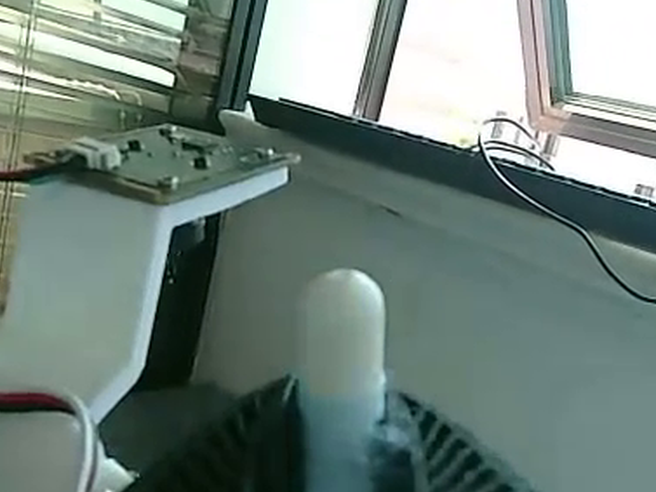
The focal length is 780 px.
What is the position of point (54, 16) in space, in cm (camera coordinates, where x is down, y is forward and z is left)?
(-18.3, 64.6, 21.7)

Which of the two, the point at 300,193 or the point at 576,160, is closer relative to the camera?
the point at 300,193

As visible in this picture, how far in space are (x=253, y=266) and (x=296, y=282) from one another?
62 mm

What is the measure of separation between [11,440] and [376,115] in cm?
74.6

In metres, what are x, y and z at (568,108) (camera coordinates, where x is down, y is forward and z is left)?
(-0.176, 0.989, -0.307)

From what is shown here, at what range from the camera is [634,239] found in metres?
0.425

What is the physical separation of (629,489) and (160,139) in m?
0.395

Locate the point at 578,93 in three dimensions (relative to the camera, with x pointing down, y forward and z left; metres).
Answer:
(-0.196, 0.986, -0.320)

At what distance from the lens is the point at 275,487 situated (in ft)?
0.371

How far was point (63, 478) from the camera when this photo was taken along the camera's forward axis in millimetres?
125

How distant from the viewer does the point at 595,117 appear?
0.956 meters

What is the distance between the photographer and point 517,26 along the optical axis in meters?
0.953

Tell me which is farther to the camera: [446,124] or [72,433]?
[446,124]

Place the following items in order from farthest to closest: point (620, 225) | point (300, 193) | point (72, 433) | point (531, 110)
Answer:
point (531, 110) → point (300, 193) → point (620, 225) → point (72, 433)

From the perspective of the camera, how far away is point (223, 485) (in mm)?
102

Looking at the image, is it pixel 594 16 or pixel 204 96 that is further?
pixel 594 16

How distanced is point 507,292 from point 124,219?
408mm

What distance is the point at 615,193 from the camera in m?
0.439

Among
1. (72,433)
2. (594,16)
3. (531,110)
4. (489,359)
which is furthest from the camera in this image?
(531,110)

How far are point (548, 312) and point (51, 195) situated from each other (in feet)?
1.310

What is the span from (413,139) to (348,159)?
6.7 centimetres

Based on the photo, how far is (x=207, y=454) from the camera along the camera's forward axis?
10.8cm

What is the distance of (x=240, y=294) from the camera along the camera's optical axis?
73.5 cm
